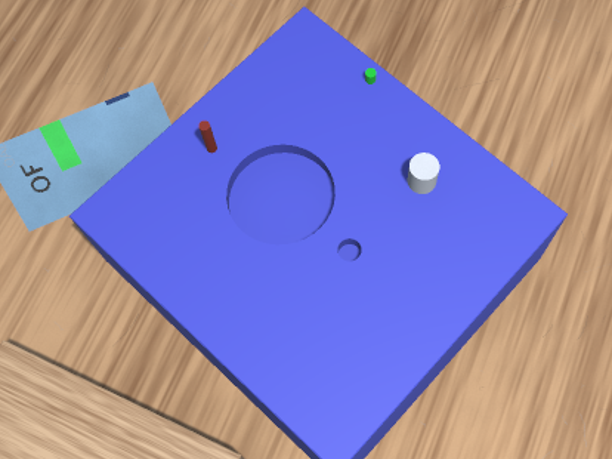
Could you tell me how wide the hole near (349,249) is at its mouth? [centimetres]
1
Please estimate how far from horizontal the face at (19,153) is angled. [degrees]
53
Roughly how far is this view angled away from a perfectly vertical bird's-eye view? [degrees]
21
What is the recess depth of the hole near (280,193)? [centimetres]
1
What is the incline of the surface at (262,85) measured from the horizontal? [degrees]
0
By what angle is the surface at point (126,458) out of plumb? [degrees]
90
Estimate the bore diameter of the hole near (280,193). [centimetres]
5
